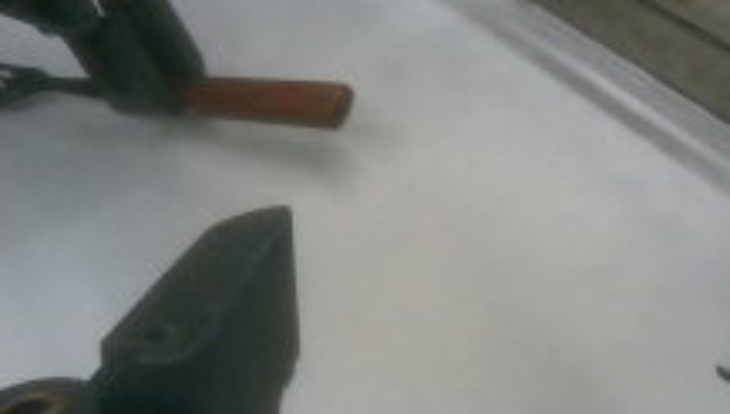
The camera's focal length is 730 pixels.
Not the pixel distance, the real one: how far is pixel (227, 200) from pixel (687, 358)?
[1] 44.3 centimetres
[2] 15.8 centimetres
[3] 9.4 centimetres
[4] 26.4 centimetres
[2] 15.8 centimetres
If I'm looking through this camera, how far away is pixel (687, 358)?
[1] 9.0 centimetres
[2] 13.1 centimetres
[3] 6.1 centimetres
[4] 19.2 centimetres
[4] 19.2 centimetres
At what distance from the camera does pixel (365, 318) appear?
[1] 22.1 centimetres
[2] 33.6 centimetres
[1] 22.1 centimetres
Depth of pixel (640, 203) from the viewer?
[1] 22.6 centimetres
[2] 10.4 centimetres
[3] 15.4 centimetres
[1] 22.6 centimetres
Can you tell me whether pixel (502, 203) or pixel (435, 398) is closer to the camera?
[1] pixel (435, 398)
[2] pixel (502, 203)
[1] pixel (435, 398)
